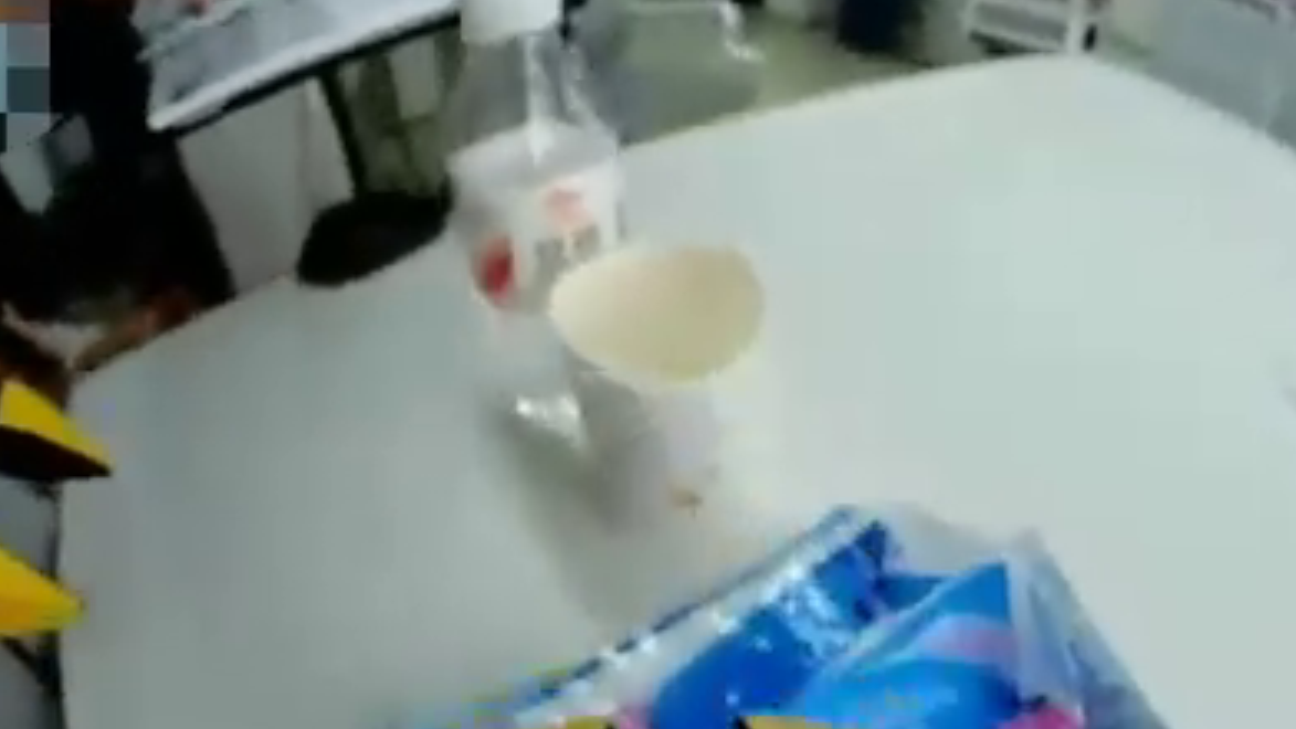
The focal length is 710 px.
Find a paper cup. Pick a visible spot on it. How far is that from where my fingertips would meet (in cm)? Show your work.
Where the fingertips would meet: pixel (709, 695), depth ≈ 12.8 cm
Paper cup: pixel (654, 323), depth ≈ 21.2 cm
Forward = object depth - fingertip depth = 21.2 - 12.8 = 8.4 cm
Right of the fingertips ≈ -1.0 cm
Down from the fingertips ≈ -8.1 cm
Straight-line distance = √(forward² + right² + down²) = √(8.4² + (-1.0)² + (-8.1)²) = 11.7 cm
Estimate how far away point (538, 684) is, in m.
0.206
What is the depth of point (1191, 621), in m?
0.193
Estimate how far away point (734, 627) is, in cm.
19.5
